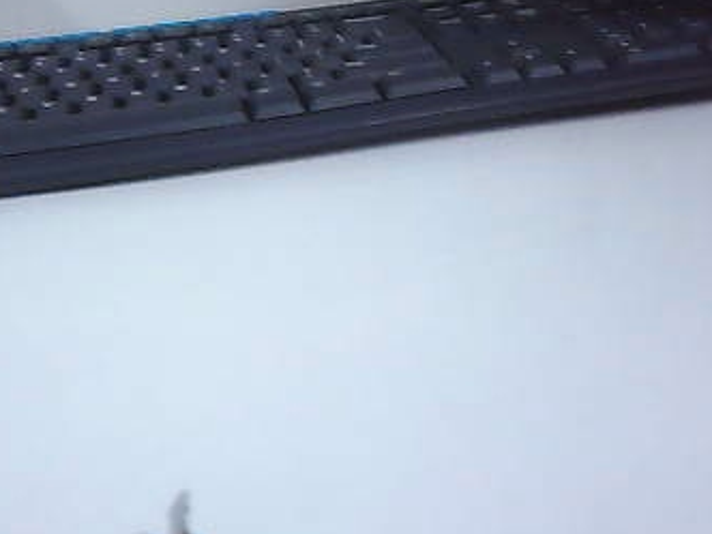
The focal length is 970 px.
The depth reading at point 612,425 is 275 millimetres.
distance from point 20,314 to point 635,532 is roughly 197 millimetres
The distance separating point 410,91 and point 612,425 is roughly 183 millimetres.
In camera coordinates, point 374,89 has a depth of 411 millimetres.
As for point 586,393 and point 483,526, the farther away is point 586,393.
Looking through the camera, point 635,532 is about 245 millimetres away.
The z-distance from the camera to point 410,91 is 409 millimetres.
